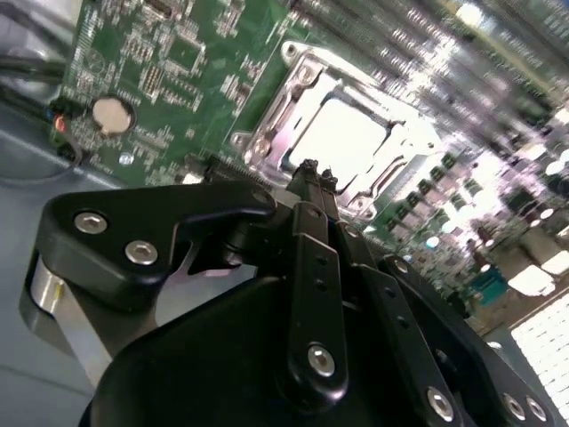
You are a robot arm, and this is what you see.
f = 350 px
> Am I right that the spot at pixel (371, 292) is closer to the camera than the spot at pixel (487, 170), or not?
yes
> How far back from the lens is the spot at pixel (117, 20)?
17.1 cm
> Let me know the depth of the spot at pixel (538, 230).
22.3 cm
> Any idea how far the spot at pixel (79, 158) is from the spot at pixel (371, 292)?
17.9 cm
